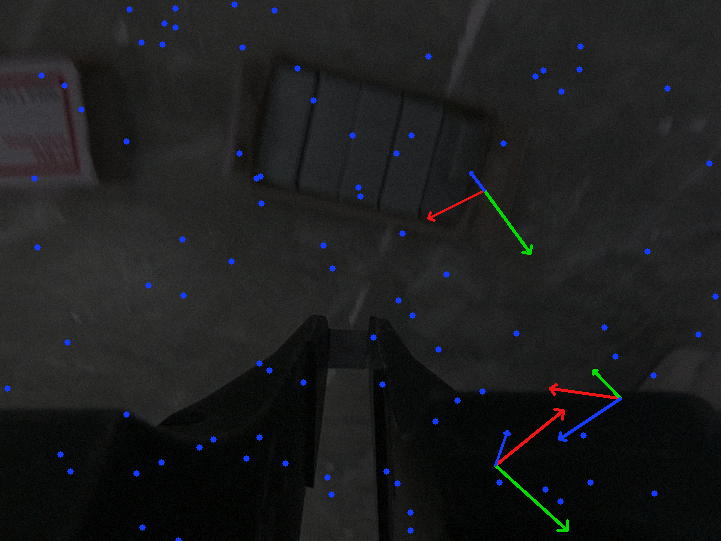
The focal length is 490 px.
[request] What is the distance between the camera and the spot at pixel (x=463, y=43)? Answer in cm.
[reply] 14.9
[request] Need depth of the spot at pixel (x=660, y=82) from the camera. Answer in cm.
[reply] 15.1
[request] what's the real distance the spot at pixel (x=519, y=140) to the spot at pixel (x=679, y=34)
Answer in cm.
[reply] 5.7
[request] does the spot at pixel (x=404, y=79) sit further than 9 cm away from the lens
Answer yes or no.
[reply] Yes
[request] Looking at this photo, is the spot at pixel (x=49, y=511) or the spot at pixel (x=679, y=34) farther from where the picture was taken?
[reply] spot at pixel (x=679, y=34)
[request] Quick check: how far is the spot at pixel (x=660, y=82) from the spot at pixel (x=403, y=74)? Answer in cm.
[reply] 8.1
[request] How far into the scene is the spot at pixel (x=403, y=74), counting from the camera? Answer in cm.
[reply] 15.2
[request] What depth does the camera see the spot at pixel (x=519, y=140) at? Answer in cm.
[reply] 15.5
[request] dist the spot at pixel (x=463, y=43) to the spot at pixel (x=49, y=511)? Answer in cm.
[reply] 15.5
